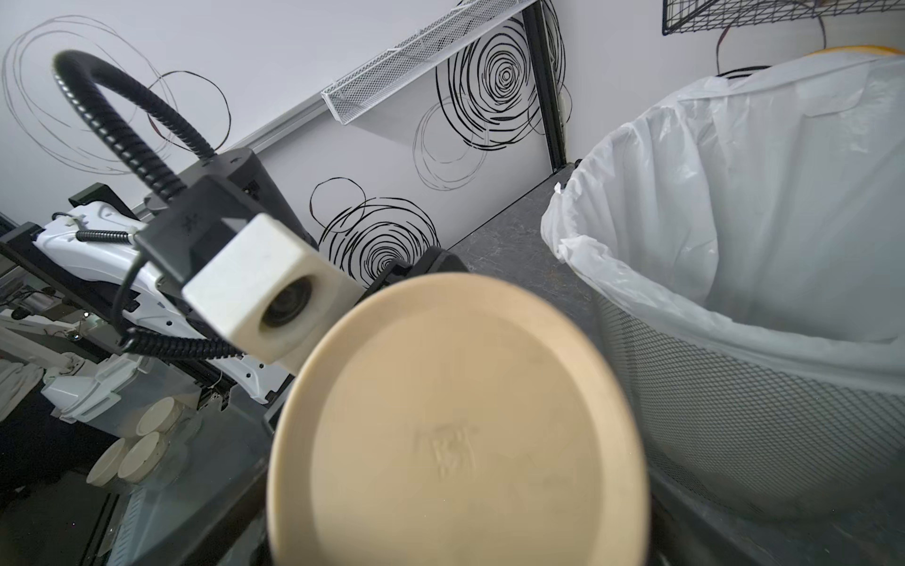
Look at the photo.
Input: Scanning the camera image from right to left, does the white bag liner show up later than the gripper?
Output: no
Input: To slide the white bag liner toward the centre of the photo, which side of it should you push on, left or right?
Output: right
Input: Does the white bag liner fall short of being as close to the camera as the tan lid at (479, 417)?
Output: yes
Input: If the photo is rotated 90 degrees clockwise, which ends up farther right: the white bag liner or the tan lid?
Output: the white bag liner
